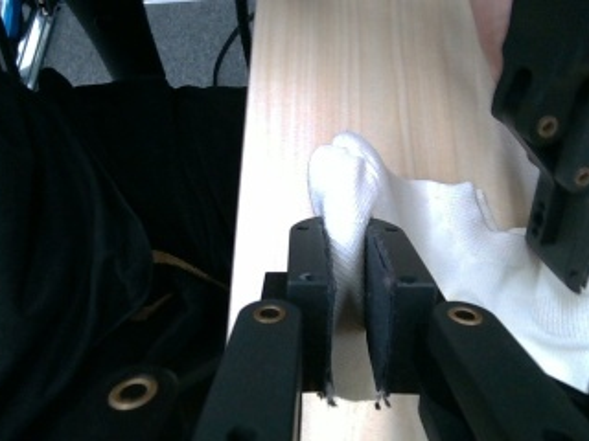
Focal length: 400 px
[request] Depth reading at the spot at pixel (446, 151) in m? Reply in plain English.
[reply] The spot at pixel (446, 151) sits 0.194m from the camera.
[request] What's the camera depth reading for the white sock at (468, 241) in m? Reply in plain English.
[reply] From the look of it, the white sock at (468, 241) is 0.162m from the camera.
[request] Looking at this photo, what's the depth of the spot at pixel (181, 217) in m? Reply in plain English.
[reply] The range from the camera to the spot at pixel (181, 217) is 0.315m.
[request] Okay, the spot at pixel (402, 302) versus the spot at pixel (234, 92): which one's closer to the camera? Reply in plain English.
[reply] In the comparison between the spot at pixel (402, 302) and the spot at pixel (234, 92), the closer to the camera is the spot at pixel (402, 302).
[request] The spot at pixel (221, 171) to the white sock at (468, 241), how far in m? Reply in plain English.
[reply] As the crow flies, the spot at pixel (221, 171) to the white sock at (468, 241) is 0.215m.
[request] What's the z-distance of the spot at pixel (221, 171) from the camera in m? Reply in plain English.
[reply] The spot at pixel (221, 171) appears at a camera distance of 0.327m.
[request] Find the depth of the spot at pixel (273, 316). In m, please. Reply in plain English.
[reply] The depth of the spot at pixel (273, 316) is 0.068m.
[request] Distance of the spot at pixel (122, 135) from camera < 0.2m? True or false?
[reply] False.
